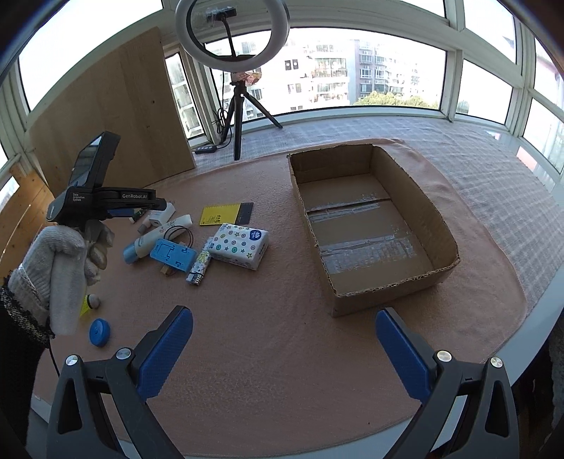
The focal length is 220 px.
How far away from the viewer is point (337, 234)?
0.306 meters

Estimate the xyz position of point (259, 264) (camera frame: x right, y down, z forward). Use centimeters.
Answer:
(-3.2, 2.6, 29.9)

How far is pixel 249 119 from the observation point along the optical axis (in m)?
0.591

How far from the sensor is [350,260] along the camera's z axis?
277 mm

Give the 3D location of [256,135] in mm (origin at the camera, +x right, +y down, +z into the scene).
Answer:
(-76, -317, 569)

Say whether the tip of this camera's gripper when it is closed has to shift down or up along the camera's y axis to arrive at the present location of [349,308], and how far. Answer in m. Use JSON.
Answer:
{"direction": "down", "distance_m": 0.032}

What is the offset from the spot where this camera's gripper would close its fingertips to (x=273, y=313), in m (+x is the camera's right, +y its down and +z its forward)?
(-0.012, 0.046, 0.124)

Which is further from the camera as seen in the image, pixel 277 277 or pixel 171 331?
pixel 277 277

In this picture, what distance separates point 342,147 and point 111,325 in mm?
503

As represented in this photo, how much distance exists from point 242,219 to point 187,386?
0.266m

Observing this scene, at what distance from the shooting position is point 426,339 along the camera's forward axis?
0.201 meters

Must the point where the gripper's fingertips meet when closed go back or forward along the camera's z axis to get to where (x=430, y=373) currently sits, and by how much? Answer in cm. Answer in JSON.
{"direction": "back", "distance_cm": 7.5}

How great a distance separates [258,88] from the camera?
0.518 meters

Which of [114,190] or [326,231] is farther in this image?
[326,231]

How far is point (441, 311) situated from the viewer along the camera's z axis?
216 millimetres

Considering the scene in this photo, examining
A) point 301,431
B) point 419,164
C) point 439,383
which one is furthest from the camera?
point 419,164

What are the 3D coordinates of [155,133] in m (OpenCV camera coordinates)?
(-0.314, -0.275, 0.415)

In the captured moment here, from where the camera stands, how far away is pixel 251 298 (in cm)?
27.0

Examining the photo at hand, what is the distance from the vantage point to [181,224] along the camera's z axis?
0.342m

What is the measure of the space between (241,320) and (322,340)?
10.0 centimetres

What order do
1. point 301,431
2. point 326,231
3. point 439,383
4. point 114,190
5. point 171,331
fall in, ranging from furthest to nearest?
point 326,231 > point 114,190 > point 301,431 > point 171,331 > point 439,383

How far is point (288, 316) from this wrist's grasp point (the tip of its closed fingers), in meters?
0.129

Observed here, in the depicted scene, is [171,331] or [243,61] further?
[243,61]

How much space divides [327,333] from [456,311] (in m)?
0.181

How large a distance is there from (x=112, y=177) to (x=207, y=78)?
14.71 inches

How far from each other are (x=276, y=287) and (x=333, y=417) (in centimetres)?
17.4

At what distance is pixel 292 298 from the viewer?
10.33 inches
